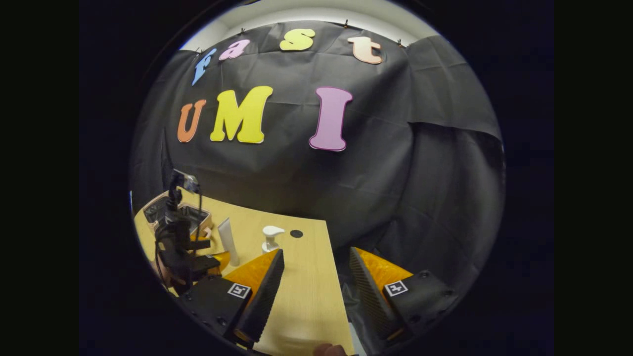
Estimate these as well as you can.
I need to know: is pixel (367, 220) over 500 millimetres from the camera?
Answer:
Yep.
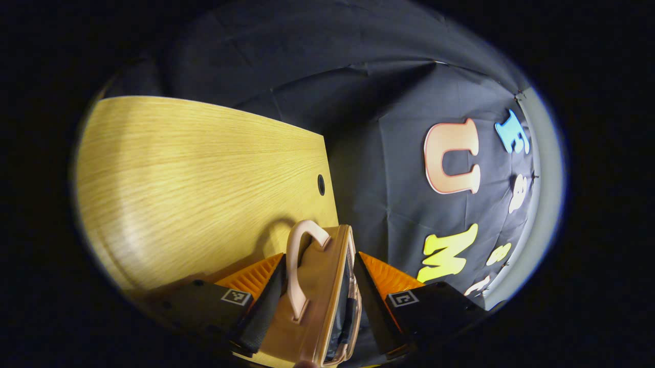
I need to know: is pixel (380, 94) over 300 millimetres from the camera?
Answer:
Yep.
